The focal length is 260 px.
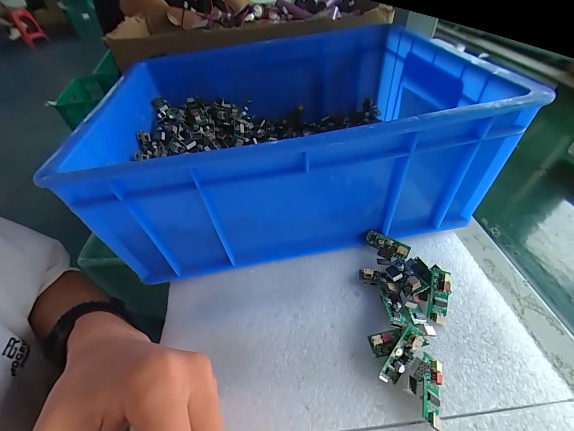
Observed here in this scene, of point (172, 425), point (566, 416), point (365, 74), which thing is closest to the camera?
point (172, 425)

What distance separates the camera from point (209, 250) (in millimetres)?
230

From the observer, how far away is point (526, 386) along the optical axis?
16.3cm

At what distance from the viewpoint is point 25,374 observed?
20.5 centimetres

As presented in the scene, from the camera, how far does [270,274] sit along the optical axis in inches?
9.35

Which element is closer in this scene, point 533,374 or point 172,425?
point 172,425

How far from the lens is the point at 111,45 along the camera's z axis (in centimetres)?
36.3

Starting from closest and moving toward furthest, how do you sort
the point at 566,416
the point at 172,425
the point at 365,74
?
the point at 172,425
the point at 566,416
the point at 365,74

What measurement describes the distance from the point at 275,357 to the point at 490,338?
15.3 cm

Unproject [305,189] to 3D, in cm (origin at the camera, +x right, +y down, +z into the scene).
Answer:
(1.4, -2.0, 19.7)

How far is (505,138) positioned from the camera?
0.190 meters

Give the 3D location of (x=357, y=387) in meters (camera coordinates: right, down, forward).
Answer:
(0.046, 0.113, 0.173)

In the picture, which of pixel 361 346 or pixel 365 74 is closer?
pixel 361 346

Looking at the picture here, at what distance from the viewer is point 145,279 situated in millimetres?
241

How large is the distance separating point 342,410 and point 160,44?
0.460 meters

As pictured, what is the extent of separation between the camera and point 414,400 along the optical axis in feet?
0.539

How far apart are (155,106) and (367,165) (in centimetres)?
28.8

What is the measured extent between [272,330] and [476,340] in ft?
0.481

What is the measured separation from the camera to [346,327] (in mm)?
200

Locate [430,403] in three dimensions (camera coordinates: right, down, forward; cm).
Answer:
(8.6, 11.2, 15.7)

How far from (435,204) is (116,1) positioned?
0.951 metres

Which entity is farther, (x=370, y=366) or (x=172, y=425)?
(x=370, y=366)

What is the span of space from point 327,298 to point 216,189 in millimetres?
125
